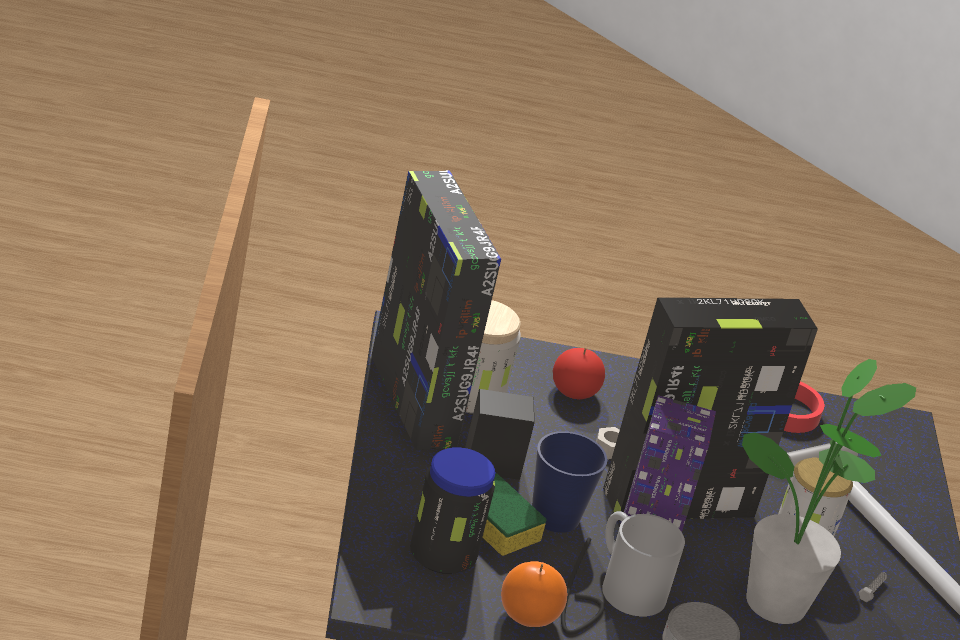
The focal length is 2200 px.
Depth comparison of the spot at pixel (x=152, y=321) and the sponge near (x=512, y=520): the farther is the spot at pixel (x=152, y=321).
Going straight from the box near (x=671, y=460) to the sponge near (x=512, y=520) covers 0.21 meters.
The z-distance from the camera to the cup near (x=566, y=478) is 2.60 meters.
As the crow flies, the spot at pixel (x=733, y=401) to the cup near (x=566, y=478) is 0.22 meters.
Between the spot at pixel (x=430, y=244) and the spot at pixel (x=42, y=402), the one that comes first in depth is the spot at pixel (x=430, y=244).
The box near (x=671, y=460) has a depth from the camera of 2.55 meters.
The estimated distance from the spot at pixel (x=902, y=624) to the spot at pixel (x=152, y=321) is 2.20 meters.
